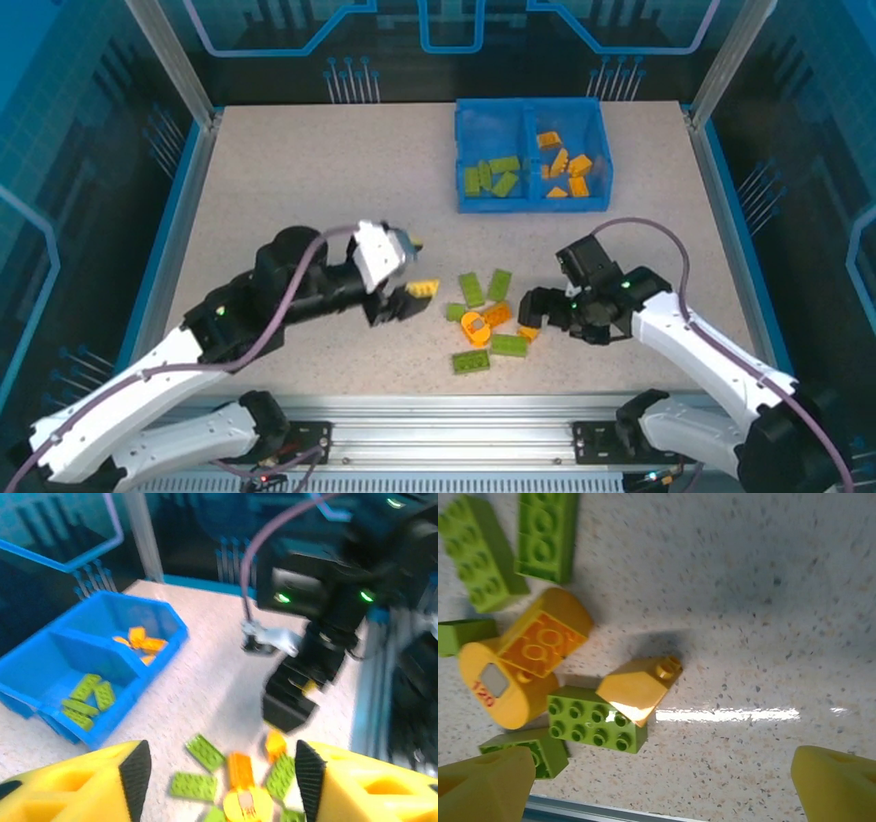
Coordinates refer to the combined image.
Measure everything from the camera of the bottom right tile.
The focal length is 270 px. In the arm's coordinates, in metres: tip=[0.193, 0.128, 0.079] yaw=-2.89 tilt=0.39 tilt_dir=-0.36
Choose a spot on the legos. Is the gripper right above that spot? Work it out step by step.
Legos: at (596, 729)
Spot straight below the gripper: (699, 690)
Offset right in the picture ≈ -0.061 m
Offset up in the picture ≈ -0.026 m
Picture right, in the arm's axes = (cos(yaw), sin(yaw)) = (cos(-2.89), sin(-2.89)) = (-0.969, -0.249)
Picture up, in the arm's axes = (-sin(yaw), cos(yaw)) = (0.249, -0.969)
Move = offset right · picture right + offset up · picture up = -0.061 · (-0.969, -0.249) + (-0.026) · (0.249, -0.969) = (0.053, 0.040) m
New position = tip + move = (0.193, 0.128) + (0.053, 0.040) = (0.246, 0.168) m
Distance to move = √(0.053² + 0.040²) = 0.066 m
Lined up (within 0.02 m)? 0.066 ≥ 0.02, so no
